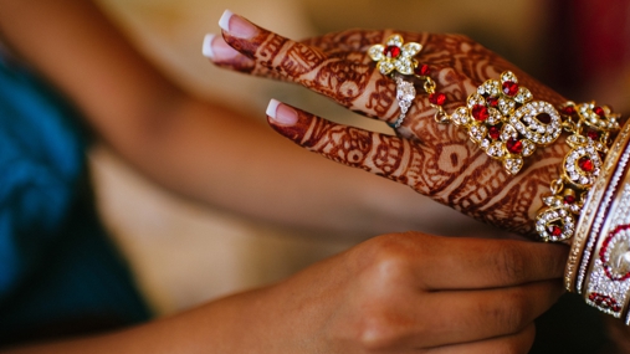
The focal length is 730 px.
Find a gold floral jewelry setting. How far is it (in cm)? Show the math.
Pixel: (515, 131)
Edges: (373, 46), (594, 178)
Size in pixels = √((594 - 373)² + (178 - 46)²) = 257 px
Real size ≈ 9.5 cm
Depth = focal length · real size / size in pixels = 730 · 9.5 / 257 = 27.0 cm
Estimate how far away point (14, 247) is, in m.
0.35
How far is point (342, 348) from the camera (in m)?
0.25
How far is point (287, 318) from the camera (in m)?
0.26
